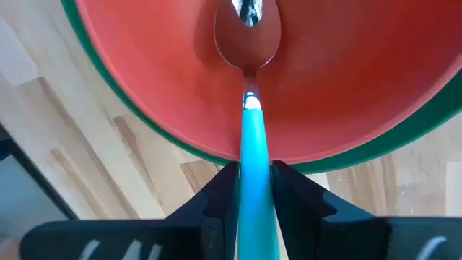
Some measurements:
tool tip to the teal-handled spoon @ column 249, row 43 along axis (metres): 0.088
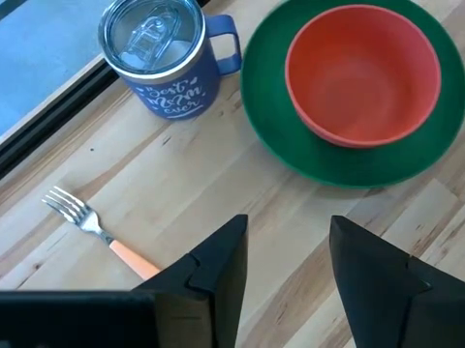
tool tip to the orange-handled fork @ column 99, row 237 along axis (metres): 0.214
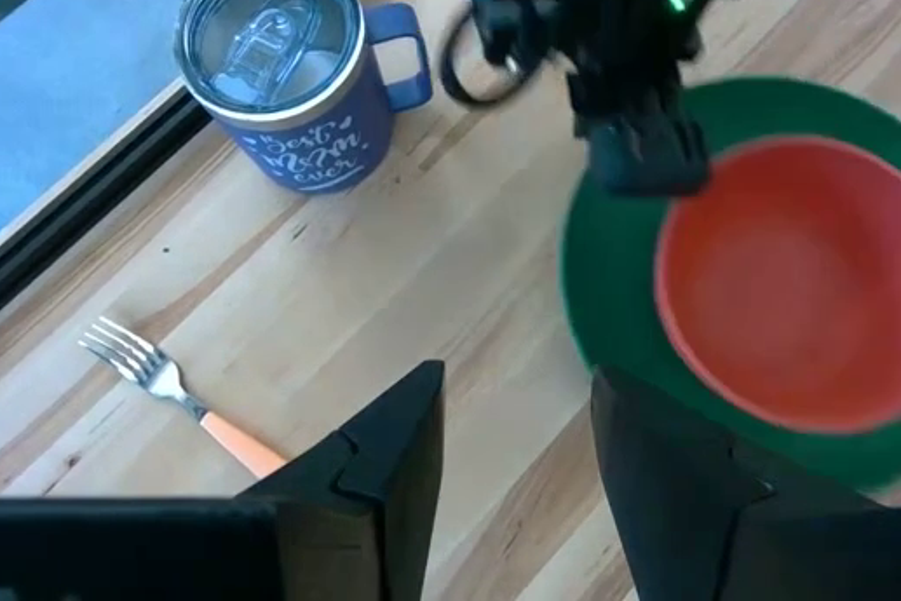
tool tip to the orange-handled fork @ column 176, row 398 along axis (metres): 0.216
